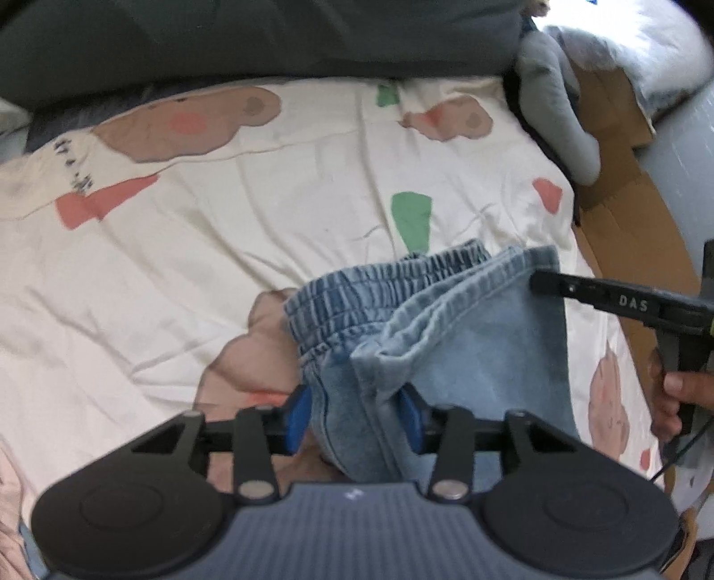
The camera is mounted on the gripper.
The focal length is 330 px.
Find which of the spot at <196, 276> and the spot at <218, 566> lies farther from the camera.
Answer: spot at <196, 276>
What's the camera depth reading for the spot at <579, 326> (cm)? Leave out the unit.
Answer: 41.8
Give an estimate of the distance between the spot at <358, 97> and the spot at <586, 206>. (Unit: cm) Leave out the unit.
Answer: 54.5
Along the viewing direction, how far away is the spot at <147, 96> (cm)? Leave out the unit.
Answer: 23.4
